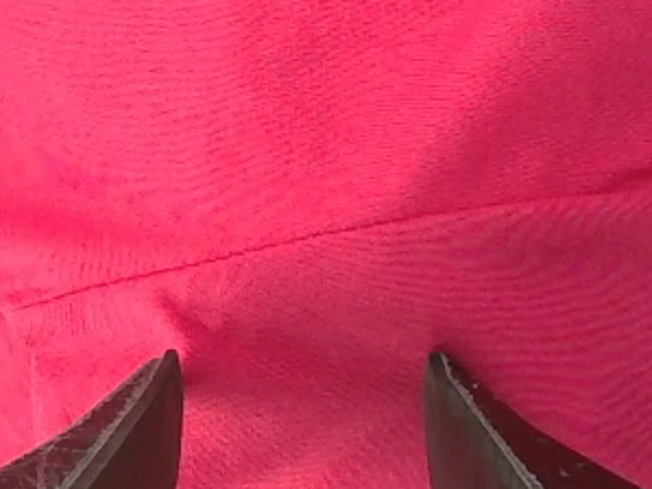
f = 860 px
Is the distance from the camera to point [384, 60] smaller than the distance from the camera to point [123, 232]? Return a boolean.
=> true
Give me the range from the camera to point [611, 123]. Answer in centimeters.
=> 13 cm
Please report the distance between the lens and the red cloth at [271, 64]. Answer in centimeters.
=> 15 cm
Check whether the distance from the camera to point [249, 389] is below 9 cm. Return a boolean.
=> false
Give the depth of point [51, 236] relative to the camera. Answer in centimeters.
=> 17 cm
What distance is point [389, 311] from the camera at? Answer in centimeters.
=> 15 cm
